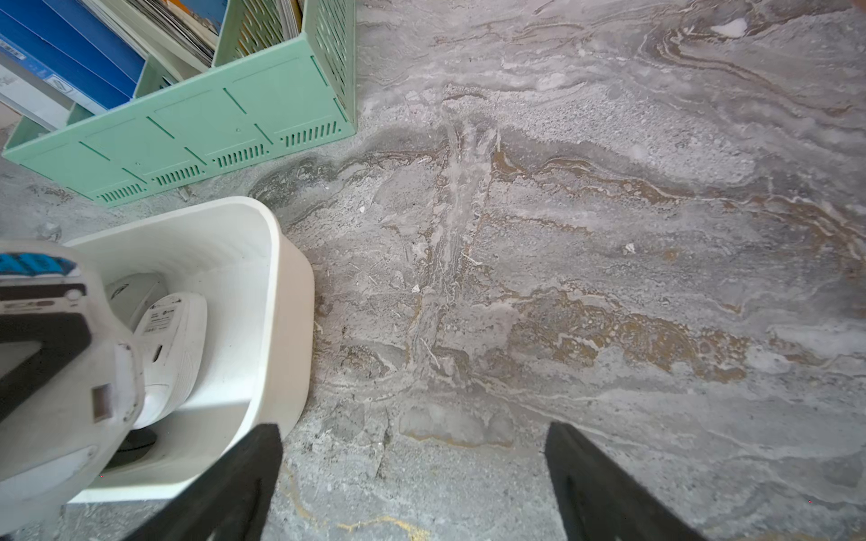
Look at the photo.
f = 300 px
[INFO] fingertip-to-box at pixel [276, 243] distance: 14.2 cm.
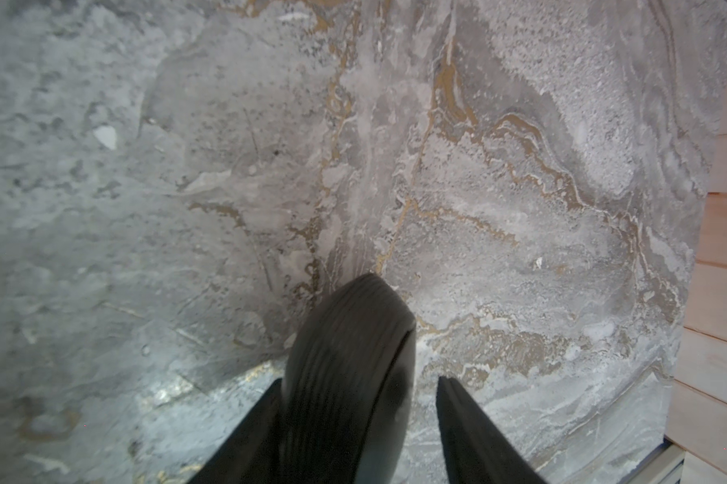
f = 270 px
[INFO] fingertip-to-black mouse at pixel [352, 354] distance: 3.0 cm.
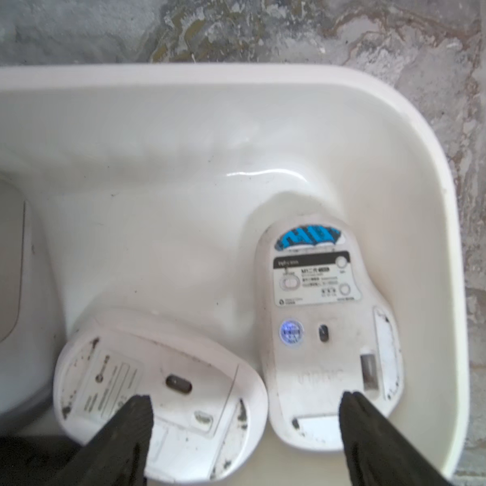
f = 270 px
[INFO] fingertip-to-white storage box at pixel [452, 252] distance: 9.0 cm.
